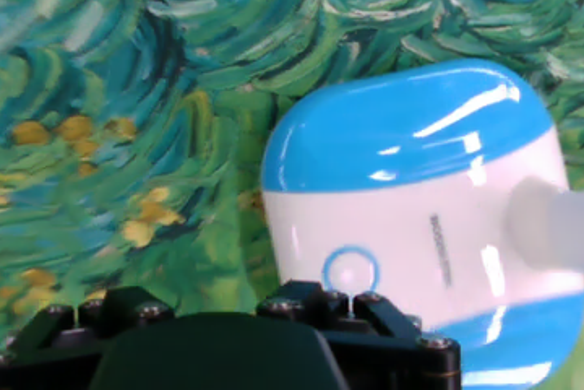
How wide is the button located at [349, 268] where the fingers would close on it? (in m) Format: JSON
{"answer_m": 0.026}

